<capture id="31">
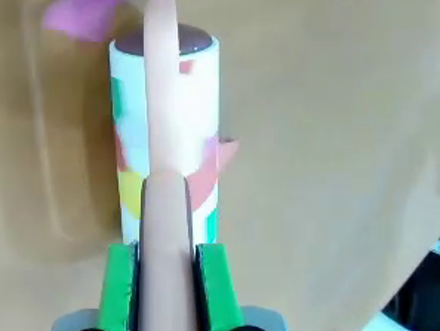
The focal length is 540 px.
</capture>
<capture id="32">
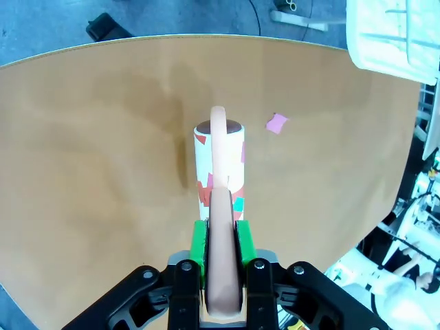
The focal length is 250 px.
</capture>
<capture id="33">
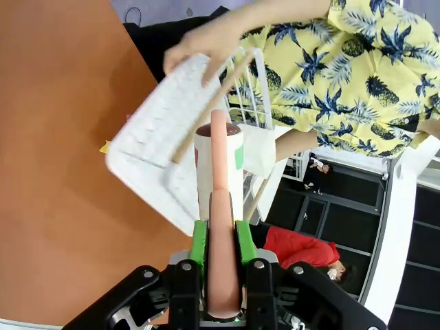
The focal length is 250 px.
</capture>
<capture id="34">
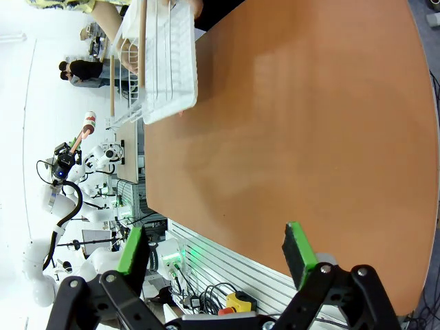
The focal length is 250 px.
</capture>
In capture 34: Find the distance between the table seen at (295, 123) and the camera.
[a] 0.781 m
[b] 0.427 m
b
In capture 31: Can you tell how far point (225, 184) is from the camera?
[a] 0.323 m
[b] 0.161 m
a
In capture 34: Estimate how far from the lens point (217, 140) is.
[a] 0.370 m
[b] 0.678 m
b
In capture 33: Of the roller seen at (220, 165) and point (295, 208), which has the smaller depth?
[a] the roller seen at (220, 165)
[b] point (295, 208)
a
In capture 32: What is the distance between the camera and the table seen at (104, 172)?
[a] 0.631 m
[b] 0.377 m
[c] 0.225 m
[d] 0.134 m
c
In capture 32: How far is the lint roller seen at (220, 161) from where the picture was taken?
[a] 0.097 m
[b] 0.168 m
b
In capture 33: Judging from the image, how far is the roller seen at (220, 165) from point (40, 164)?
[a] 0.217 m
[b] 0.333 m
b
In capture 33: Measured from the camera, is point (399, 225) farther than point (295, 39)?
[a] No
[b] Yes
b
